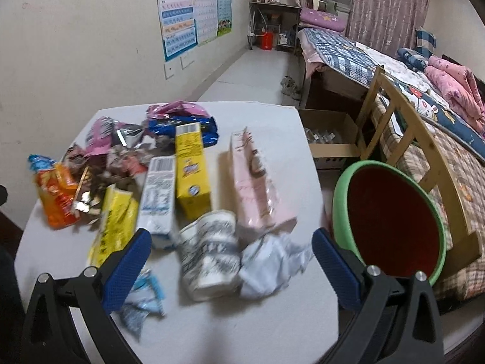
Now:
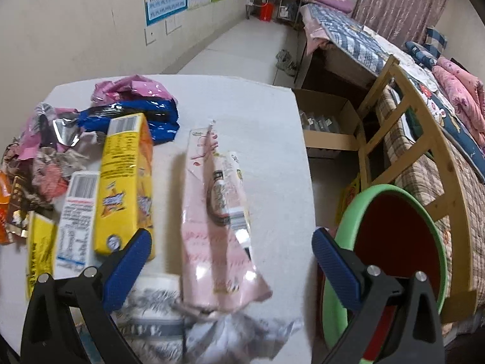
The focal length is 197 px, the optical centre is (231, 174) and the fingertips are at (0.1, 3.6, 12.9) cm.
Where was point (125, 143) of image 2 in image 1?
[193, 138]
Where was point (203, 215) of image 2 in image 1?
[247, 176]
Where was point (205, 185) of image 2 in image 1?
[247, 160]
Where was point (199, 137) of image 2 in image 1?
[238, 136]
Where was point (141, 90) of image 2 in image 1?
[190, 109]
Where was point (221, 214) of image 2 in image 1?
[260, 170]
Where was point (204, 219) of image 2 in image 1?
[249, 177]
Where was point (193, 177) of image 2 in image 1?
[238, 157]
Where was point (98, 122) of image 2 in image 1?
[166, 128]
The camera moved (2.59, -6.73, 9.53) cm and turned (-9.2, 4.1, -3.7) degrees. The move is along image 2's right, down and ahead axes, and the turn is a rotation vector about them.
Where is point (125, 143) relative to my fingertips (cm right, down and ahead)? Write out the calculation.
Same point in image 1: (193, 138)
Lens distortion: too large to triangulate
Depth: about 15.2 cm
Right of the camera: about -9.2 cm
Down from the camera: about -2.7 cm
From the fingertips = (right, down, depth) - fingertips = (-9.2, -2.7, 15.2) - (0.1, 3.6, 12.9) = (-9.3, -6.3, 2.3) cm
Between the fingers? no
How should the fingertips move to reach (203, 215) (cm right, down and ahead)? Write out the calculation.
Same point in image 1: (247, 176)
Lens distortion: small
Without the rotation = (247, 176) rotated by (9.2, -4.1, 3.7) degrees = (234, 145)
Shift in y = 145 - 215 = -70 px
Pixels from centre = 145 - 174 = -29 px
Depth = (focal length * move down - pixels from centre * move ahead) / shift = (197 * (-6.73) - (-29) * 9.53) / (-70) = (-1325.81 - (-276.37)) / (-70) = -1049.44 / (-70) = 15.0 cm
Right of the camera = (x - centre x) * depth / focal length = (203 - 231) * 15.0 / 197 = -2.1 cm
Down from the camera = (y - centre y) * depth / focal length = (215 - 174) * 15.0 / 197 = 3.1 cm
From the fingertips = (right, down, depth) - fingertips = (-2.1, 3.1, 15.0) - (0.1, 3.6, 12.9) = (-2.2, -0.5, 2.1) cm
Between the fingers? no
